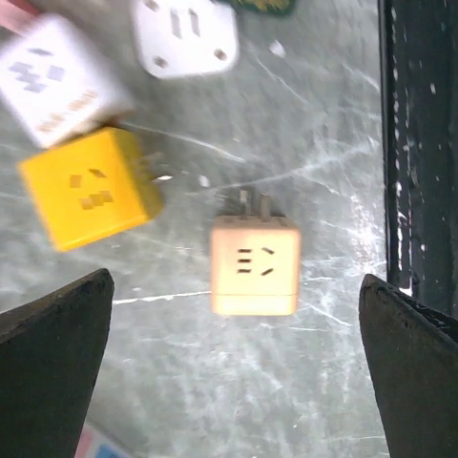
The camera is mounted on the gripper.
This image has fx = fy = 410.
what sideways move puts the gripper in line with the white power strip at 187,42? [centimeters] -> 3.9 cm to the left
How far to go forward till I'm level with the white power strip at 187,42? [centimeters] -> about 18.6 cm
